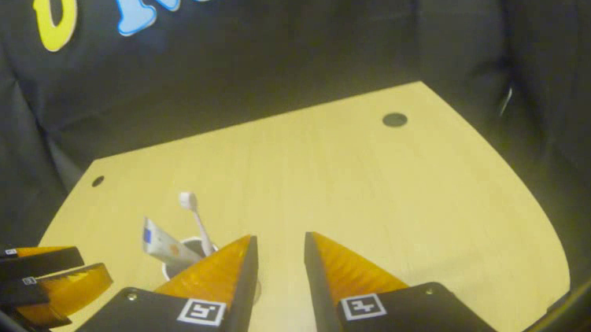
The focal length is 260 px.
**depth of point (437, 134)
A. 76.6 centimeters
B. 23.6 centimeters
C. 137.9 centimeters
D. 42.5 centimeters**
D.

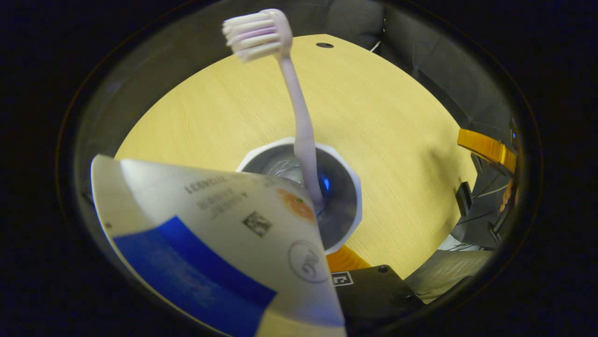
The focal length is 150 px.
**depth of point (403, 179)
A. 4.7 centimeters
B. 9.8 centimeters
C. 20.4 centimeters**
C.

